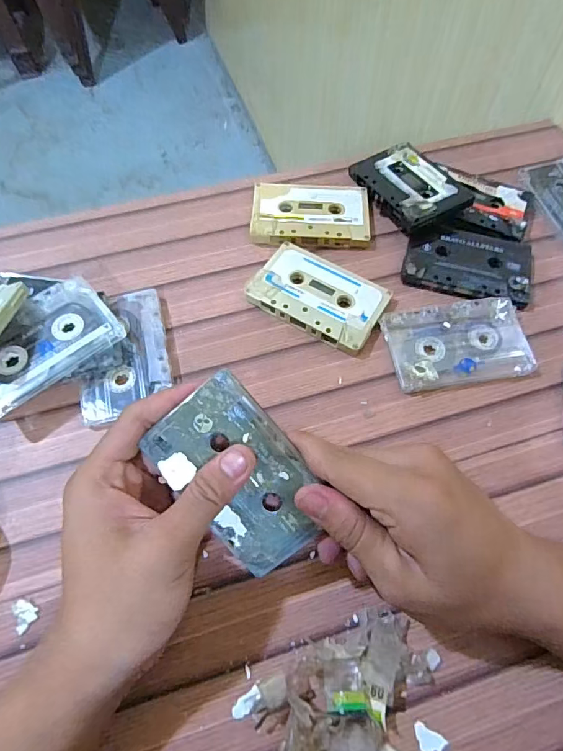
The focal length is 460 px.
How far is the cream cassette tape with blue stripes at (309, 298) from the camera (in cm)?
35.8
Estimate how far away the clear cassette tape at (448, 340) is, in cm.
33.9
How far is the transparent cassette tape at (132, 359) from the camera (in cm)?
33.1
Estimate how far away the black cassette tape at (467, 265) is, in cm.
37.1
